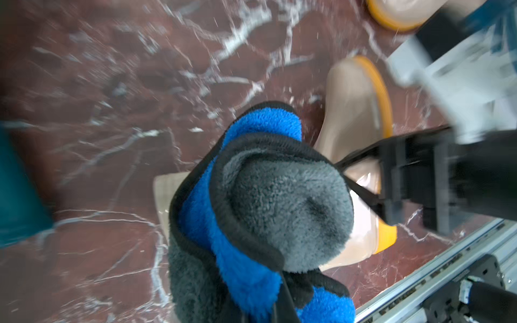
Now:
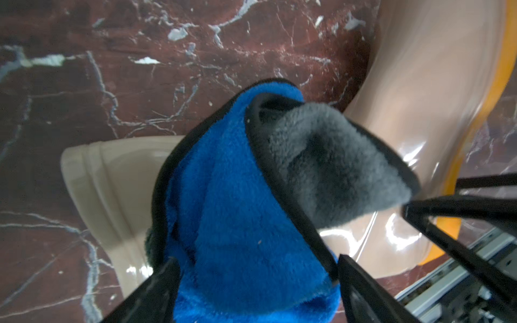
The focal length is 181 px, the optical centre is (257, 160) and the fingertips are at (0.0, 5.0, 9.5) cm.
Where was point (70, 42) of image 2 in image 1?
[161, 123]
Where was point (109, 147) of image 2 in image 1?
[176, 177]
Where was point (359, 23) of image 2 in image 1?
[317, 98]
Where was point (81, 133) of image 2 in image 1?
[162, 169]
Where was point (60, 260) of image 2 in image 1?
[143, 243]
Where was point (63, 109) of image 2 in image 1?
[155, 157]
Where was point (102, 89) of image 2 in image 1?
[173, 145]
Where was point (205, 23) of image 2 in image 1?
[227, 107]
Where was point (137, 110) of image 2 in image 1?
[190, 156]
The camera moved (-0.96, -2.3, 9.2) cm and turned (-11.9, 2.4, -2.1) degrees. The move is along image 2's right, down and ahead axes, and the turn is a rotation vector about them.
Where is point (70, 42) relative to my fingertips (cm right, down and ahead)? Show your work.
Same point in image 1: (161, 123)
Lens distortion: small
Without the rotation = (161, 123) rotated by (11.9, -2.4, 2.1) degrees = (146, 76)
Parallax in x = 146 - 70 = 76 px
Pixels from centre = 146 - 257 = -111 px
Depth = (focal length * move right - pixels from centre * move ahead) / parallax = (181 * (-0.96) - (-111) * 9.2) / 76 = (-173.76 - (-1021.2)) / 76 = 847.44 / 76 = 11.2 cm
Right of the camera: about -11.6 cm
Down from the camera: about -7.0 cm
Offset = (right, down, depth) - fingertips = (-11.6, -7.0, 11.2) - (0.0, 5.0, 9.5) = (-11.6, -12.0, 1.7) cm
Is that point where the fingertips would close? no
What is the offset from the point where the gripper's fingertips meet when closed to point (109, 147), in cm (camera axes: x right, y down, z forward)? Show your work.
Same point in image 1: (176, 177)
Lens distortion: small
Without the rotation = (176, 177) rotated by (11.9, -2.4, 2.1) degrees = (166, 136)
Parallax in x = 166 - 109 = 57 px
Pixels from centre = 166 - 257 = -91 px
Depth = (focal length * move right - pixels from centre * move ahead) / parallax = (181 * (-0.96) - (-91) * 9.2) / 57 = (-173.76 - (-837.2)) / 57 = 663.44 / 57 = 11.6 cm
Right of the camera = (x - centre x) * depth / focal length = (109 - 257) * 11.6 / 181 = -9.5 cm
Down from the camera = (y - centre y) * depth / focal length = (147 - 160) * 11.6 / 181 = -0.8 cm
Offset = (right, down, depth) - fingertips = (-9.5, -0.8, 11.6) - (0.0, 5.0, 9.5) = (-9.5, -5.8, 2.1) cm
Is that point where the fingertips would close? no
